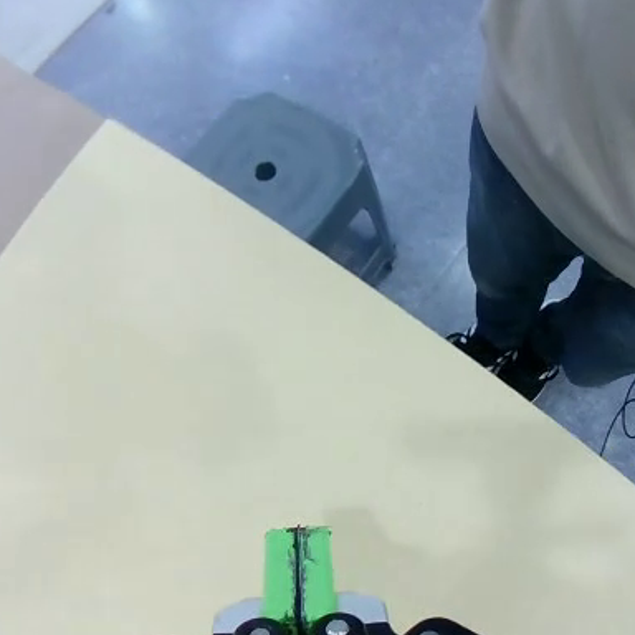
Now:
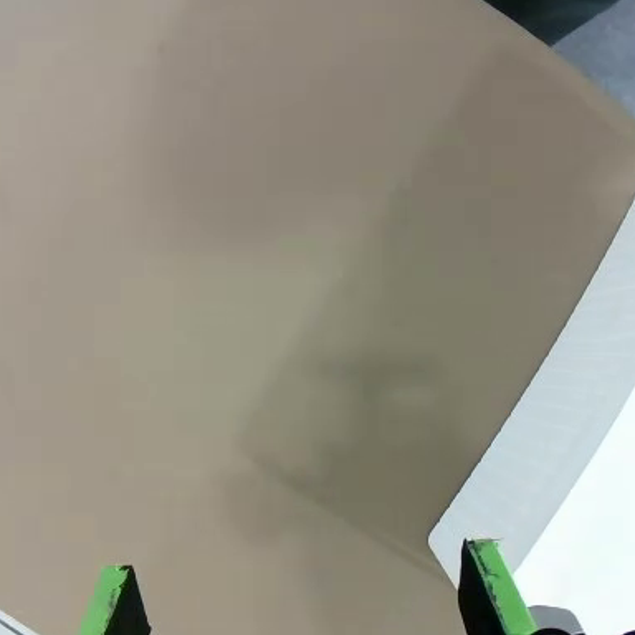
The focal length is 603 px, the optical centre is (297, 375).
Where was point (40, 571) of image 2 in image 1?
out of view
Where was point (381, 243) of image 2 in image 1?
out of view
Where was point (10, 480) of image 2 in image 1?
out of view
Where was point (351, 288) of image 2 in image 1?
out of view
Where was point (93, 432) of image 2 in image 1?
out of view
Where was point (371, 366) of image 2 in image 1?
out of view
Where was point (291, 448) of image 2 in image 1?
out of view
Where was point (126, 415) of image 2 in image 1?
out of view
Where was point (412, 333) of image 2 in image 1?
out of view
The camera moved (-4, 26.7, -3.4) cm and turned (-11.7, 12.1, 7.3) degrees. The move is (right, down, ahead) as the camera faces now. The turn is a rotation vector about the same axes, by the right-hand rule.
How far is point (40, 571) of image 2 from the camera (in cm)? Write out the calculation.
Match in image 1: out of view, so can't triangulate
Depth ≈ 43.2 cm
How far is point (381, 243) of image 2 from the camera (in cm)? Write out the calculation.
Match in image 1: out of view, so can't triangulate
Depth ≈ 38.2 cm
